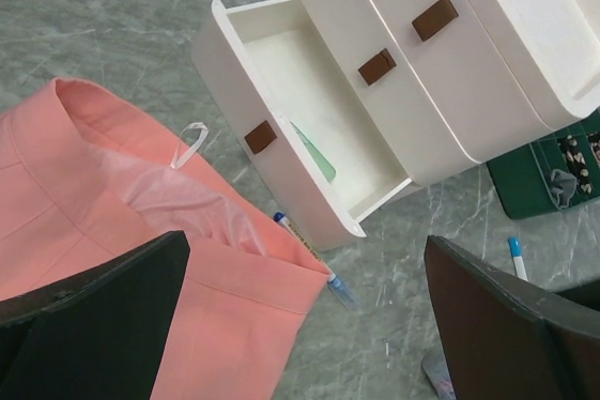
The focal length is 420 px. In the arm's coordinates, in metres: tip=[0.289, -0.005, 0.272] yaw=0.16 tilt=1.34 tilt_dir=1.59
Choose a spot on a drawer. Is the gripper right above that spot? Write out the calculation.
Drawer: pixel (293, 67)
Spot straight below the gripper: (153, 316)
Gap right in the image ≈ 0.108 m
Gap up in the image ≈ 0.300 m
Image right, in the arm's axes = (cos(yaw), sin(yaw)) = (cos(0.16), sin(0.16)) = (0.987, 0.159)
Image up, in the arm's axes = (-sin(yaw), cos(yaw)) = (-0.159, 0.987)
Move = gap right × image right + gap up × image up = 0.108 × (0.987, 0.159) + 0.300 × (-0.159, 0.987) = (0.059, 0.313) m
Target = tip + move = (0.289, -0.005) + (0.059, 0.313) = (0.348, 0.308) m
Length of the move = √(0.059² + 0.313²) = 0.319 m
Lined up (within 0.02 m)? 0.319 ≥ 0.02, so no
